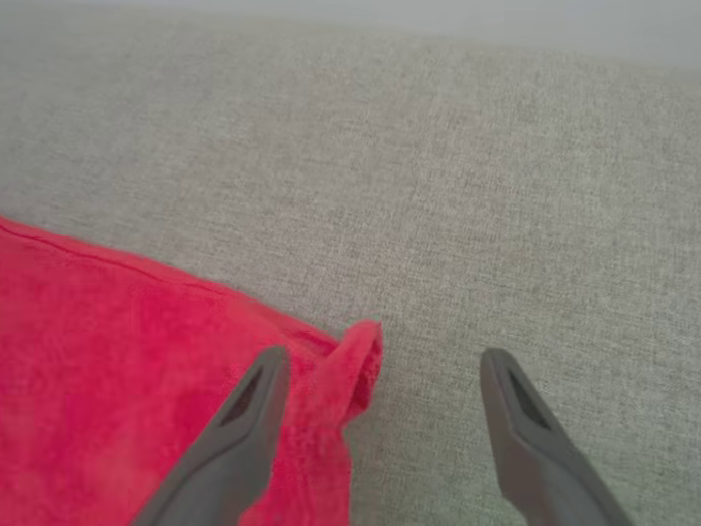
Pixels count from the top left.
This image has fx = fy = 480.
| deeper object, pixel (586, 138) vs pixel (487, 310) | pixel (586, 138) |
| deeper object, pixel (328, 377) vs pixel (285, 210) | pixel (285, 210) |
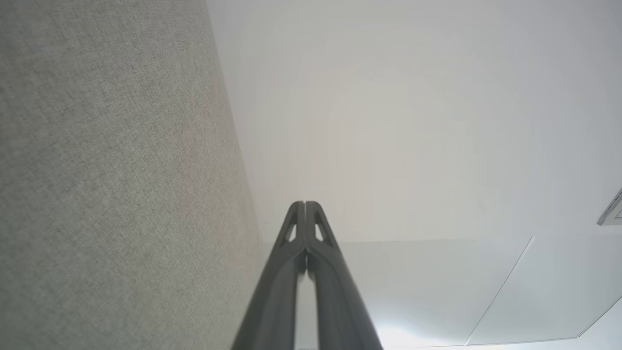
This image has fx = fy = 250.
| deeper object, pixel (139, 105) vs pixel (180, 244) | pixel (180, 244) |
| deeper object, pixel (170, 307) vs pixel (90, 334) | pixel (170, 307) |
